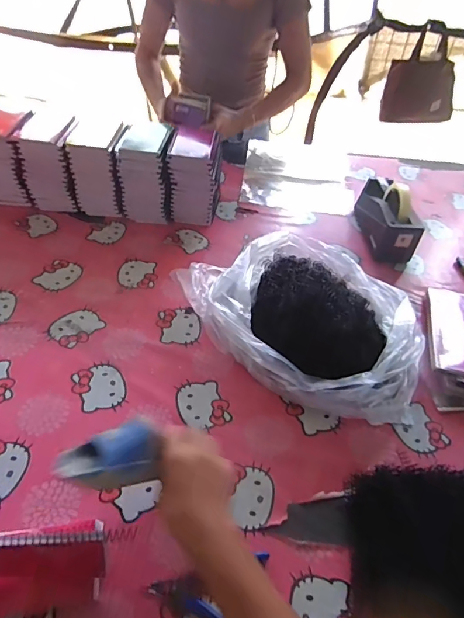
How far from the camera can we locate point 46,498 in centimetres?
52.2

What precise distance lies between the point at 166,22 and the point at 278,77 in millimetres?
359

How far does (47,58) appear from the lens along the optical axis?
5.489 ft

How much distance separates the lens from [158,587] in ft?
1.51

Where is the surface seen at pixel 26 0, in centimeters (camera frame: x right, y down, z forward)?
(-99.8, -150.1, 205.5)

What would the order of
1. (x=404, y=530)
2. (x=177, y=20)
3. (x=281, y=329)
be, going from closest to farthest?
(x=404, y=530)
(x=281, y=329)
(x=177, y=20)

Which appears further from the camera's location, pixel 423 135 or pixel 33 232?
pixel 423 135

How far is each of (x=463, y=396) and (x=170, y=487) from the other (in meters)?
0.48

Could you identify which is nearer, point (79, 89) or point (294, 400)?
point (294, 400)

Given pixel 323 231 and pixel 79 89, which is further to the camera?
pixel 79 89

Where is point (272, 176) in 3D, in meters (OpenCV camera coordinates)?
(0.110, -0.361, 1.147)

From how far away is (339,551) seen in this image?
0.50 meters

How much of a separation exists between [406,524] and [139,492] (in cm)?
33.1

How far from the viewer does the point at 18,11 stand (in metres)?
2.07

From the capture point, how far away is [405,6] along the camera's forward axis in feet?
5.02

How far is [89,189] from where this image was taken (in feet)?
2.91

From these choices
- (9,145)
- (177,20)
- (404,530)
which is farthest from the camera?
(177,20)

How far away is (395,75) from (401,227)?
112.3cm

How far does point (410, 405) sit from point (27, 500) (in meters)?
0.55

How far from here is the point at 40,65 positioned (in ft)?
5.56

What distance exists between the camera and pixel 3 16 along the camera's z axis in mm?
2070

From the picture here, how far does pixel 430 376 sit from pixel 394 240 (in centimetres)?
30.1

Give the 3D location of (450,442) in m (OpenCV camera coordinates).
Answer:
(0.318, 0.194, 0.614)
